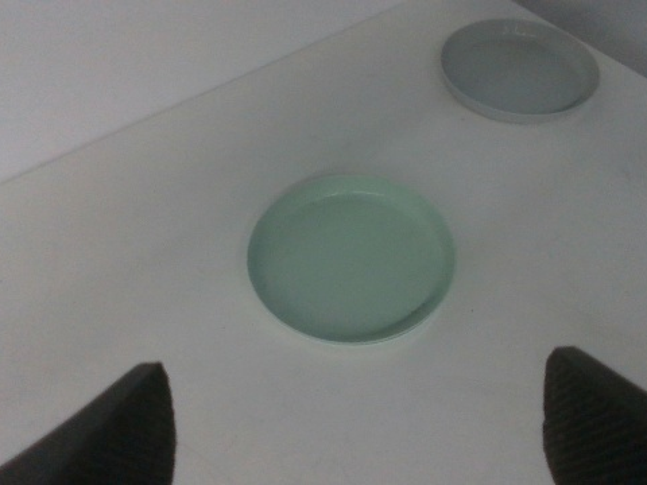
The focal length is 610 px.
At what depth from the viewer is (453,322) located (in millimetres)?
521

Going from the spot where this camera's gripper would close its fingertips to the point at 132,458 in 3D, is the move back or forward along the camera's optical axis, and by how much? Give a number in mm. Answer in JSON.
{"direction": "back", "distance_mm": 23}

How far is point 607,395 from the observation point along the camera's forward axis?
93 mm

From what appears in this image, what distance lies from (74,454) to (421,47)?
0.764m

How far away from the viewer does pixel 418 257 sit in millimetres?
566

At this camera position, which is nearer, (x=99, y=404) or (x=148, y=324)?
(x=99, y=404)

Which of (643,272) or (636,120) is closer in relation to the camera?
(643,272)

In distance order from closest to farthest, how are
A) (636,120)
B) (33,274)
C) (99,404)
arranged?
(99,404) < (33,274) < (636,120)

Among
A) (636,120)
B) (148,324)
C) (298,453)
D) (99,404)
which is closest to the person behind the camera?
(99,404)

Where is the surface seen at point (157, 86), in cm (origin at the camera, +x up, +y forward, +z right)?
(16.7, 66.4, -17.7)

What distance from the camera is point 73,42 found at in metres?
0.582

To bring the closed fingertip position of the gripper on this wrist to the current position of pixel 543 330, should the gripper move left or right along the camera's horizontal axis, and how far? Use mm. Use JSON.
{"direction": "right", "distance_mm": 178}

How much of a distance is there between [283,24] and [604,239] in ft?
1.392

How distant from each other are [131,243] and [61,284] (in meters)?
0.071

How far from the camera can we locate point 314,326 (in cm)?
52.2

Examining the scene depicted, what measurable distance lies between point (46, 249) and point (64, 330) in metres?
0.098

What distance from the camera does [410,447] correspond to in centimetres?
45.5

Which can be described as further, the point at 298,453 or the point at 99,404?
the point at 298,453

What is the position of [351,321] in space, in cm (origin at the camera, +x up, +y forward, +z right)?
(-6.8, 52.5, 2.4)

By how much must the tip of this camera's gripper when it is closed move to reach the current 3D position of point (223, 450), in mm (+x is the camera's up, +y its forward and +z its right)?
(-127, 343, -84)

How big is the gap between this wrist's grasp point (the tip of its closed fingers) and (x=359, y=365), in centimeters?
38.8

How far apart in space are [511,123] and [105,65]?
432 mm

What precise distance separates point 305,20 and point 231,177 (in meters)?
0.226

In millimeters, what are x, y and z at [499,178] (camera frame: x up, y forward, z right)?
(67, 628, 183)

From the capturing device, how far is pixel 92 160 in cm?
66.8

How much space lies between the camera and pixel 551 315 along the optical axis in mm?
520

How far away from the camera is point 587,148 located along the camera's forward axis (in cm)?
64.8
